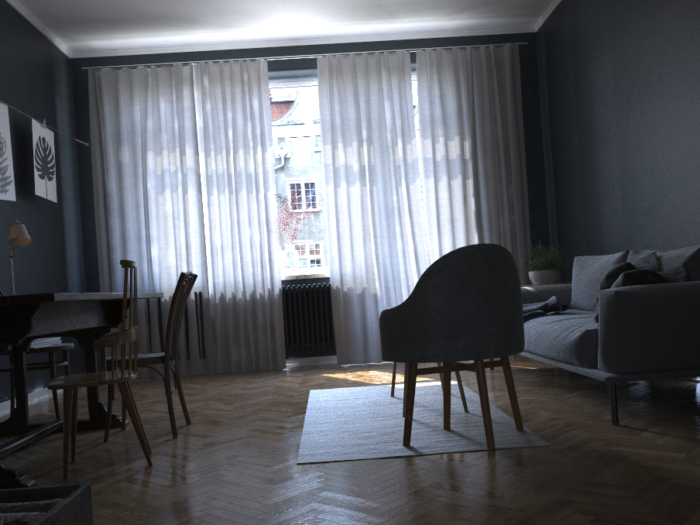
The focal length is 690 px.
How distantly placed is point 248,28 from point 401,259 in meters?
2.41

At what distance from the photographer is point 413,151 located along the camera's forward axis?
20.3 feet

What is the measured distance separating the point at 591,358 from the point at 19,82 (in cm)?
451

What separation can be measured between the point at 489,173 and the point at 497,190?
170 millimetres

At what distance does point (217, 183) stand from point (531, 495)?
181 inches

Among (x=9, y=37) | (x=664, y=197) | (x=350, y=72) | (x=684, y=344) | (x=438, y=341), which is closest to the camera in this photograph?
(x=438, y=341)

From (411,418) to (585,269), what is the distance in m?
2.31

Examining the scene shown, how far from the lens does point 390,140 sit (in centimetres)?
619

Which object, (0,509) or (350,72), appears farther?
(350,72)

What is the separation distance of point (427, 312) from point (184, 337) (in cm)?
383

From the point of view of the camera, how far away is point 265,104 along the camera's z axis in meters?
6.18

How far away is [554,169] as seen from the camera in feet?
20.3

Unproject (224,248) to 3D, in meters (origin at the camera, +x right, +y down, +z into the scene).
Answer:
(-1.11, -0.12, 6.08)

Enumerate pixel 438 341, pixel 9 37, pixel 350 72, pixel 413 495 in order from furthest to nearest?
pixel 350 72, pixel 9 37, pixel 438 341, pixel 413 495

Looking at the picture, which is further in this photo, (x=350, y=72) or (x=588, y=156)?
(x=350, y=72)

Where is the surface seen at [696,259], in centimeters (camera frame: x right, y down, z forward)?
(165, -2, 328)

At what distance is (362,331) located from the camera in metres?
6.07

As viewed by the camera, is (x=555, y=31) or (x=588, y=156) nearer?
(x=588, y=156)

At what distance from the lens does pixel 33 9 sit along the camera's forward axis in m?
5.38

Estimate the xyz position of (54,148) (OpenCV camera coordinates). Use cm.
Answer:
(-248, -96, 579)

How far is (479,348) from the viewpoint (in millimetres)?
2699

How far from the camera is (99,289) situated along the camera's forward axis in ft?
20.5

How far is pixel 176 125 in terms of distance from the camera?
244 inches
